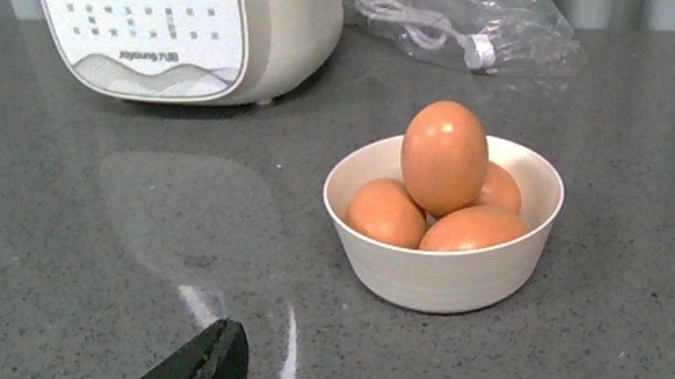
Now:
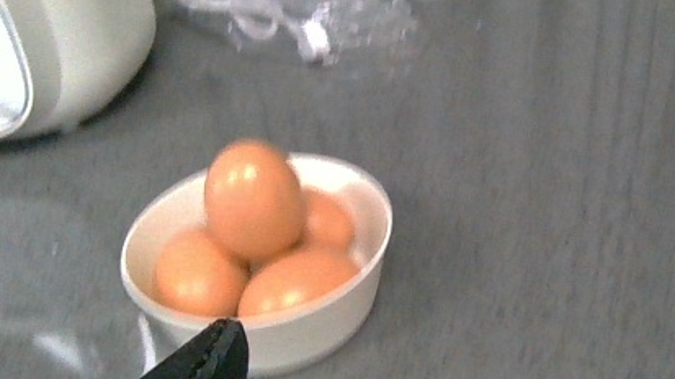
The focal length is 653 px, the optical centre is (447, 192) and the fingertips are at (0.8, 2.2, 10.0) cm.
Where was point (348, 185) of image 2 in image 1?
[521, 162]
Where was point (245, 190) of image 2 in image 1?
[442, 142]
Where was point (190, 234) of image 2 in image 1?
[381, 180]
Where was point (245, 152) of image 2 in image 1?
[445, 109]
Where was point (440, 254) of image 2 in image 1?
[597, 239]
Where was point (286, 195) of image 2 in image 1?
[476, 153]
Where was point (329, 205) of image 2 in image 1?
[502, 176]
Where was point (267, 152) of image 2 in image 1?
[464, 112]
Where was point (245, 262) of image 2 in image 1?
[427, 213]
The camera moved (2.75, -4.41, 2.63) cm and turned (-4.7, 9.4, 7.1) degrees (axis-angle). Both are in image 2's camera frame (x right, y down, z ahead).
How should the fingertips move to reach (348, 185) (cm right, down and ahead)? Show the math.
In image 1: (521, 162)
Lens distortion: small
Corrected for the turn = (521, 162) rotated by (4.7, -9.4, -7.1) degrees = (406, 106)
Disparity in y = 106 − 185 = -79 px
Pixels from centre = 106 − 192 = -86 px
Depth = (focal length × move down − pixels from centre × move ahead) ÷ disparity = (653 × (-4.41) − (-86) × 2.63) ÷ (-79) = (-2879.73 − (-226.18)) ÷ (-79) = -2653.55 ÷ (-79) = 33.6 cm
Right of the camera = (x − centre x) × depth ÷ focal length = (348 − 447) × 33.6 ÷ 653 = -5.1 cm
Down from the camera = (y − centre y) × depth ÷ focal length = (185 − 192) × 33.6 ÷ 653 = -0.4 cm
Offset = (right, down, depth) − fingertips = (-5.1, -0.4, 33.6) − (0.8, 2.2, 10.0) = (-5.9, -2.6, 23.6) cm
Between the fingers? no
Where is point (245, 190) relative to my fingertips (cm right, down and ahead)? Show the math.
In image 1: (442, 142)
Lens distortion: small
Corrected for the turn = (442, 142) rotated by (4.7, -9.4, -7.1) degrees = (324, 94)
Disparity in y = 94 − 190 = -96 px
Pixels from centre = 94 − 192 = -98 px
Depth = (focal length × move down − pixels from centre × move ahead) ÷ disparity = (653 × (-4.41) − (-98) × 2.63) ÷ (-96) = (-2879.73 − (-257.74)) ÷ (-96) = -2621.99 ÷ (-96) = 27.3 cm
Right of the camera = (x − centre x) × depth ÷ focal length = (245 − 447) × 27.3 ÷ 653 = -8.4 cm
Down from the camera = (y − centre y) × depth ÷ focal length = (190 − 192) × 27.3 ÷ 653 = -0.1 cm
Offset = (right, down, depth) − fingertips = (-8.4, -0.1, 27.3) − (0.8, 2.2, 10.0) = (-9.2, -2.3, 17.3) cm
Between the fingers? no
